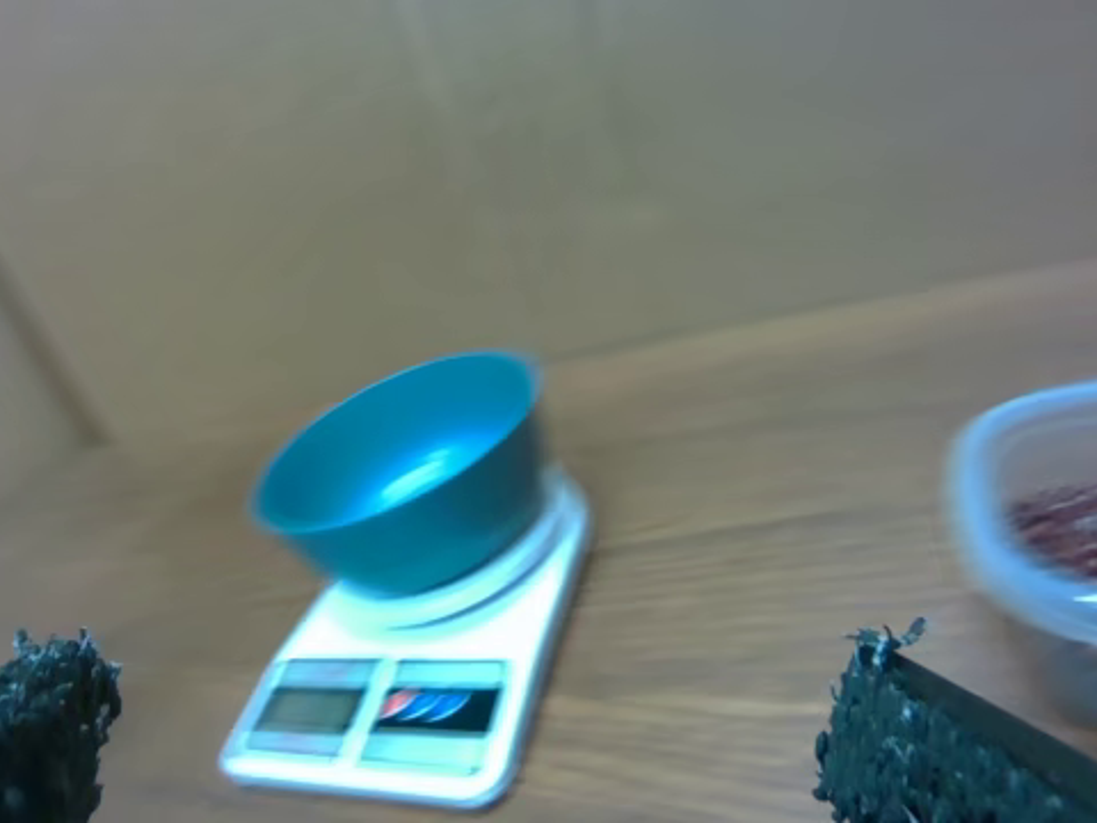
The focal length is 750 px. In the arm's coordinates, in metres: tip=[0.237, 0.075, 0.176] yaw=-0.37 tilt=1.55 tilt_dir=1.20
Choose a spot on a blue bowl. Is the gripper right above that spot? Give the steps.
Blue bowl: pixel (410, 513)
Where the gripper would land: below the image
Gap right in the image ≈ -0.072 m
Gap up in the image ≈ 0.208 m
Image right, in the arm's axes = (cos(yaw), sin(yaw)) = (cos(-0.37), sin(-0.37)) = (0.932, -0.362)
Image up, in the arm's axes = (-sin(yaw), cos(yaw)) = (0.362, 0.932)
Move = gap right × image right + gap up × image up = -0.072 × (0.932, -0.362) + 0.208 × (0.362, 0.932) = (0.008, 0.220) m
New position = tip + move = (0.237, 0.075) + (0.008, 0.220) = (0.245, 0.295) m
Distance to move = √(0.008² + 0.220²) = 0.220 m
Lined up (within 0.02 m)? 0.220 ≥ 0.02, so no
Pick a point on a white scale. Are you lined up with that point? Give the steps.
White scale: pixel (389, 709)
Where the gripper would land: below the image
Gap right in the image ≈ -0.114 m
Gap up in the image ≈ 0.179 m
Image right, in the arm's axes = (cos(yaw), sin(yaw)) = (cos(-0.37), sin(-0.37)) = (0.932, -0.362)
Image up, in the arm's axes = (-sin(yaw), cos(yaw)) = (0.362, 0.932)
Move = gap right × image right + gap up × image up = -0.114 × (0.932, -0.362) + 0.179 × (0.362, 0.932) = (-0.041, 0.208) m
New position = tip + move = (0.237, 0.075) + (-0.041, 0.208) = (0.196, 0.283) m
Distance to move = √((-0.041)² + 0.208²) = 0.212 m
Lined up (within 0.02 m)? 0.212 ≥ 0.02, so no
